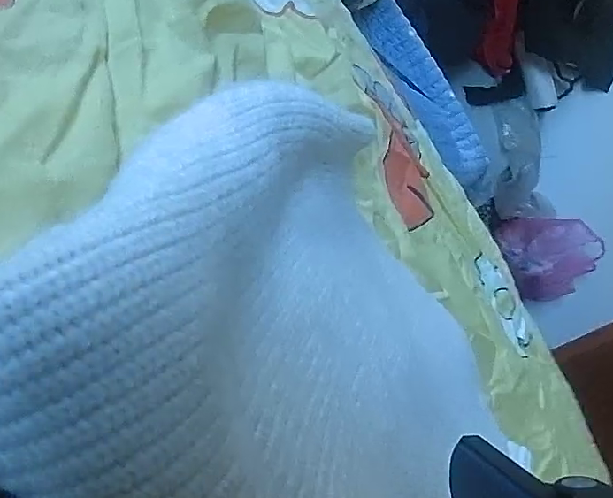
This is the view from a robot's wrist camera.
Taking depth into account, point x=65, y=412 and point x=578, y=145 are two hundred twenty-one centimetres apart.
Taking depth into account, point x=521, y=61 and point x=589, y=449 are one hundred thirty centimetres apart.
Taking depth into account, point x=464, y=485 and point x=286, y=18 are thirty-one centimetres apart.
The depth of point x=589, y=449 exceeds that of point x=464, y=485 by fifty centimetres.
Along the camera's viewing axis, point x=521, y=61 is one hundred sixty-seven centimetres out.
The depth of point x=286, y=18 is thirty-seven centimetres.
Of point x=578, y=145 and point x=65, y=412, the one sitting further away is point x=578, y=145.
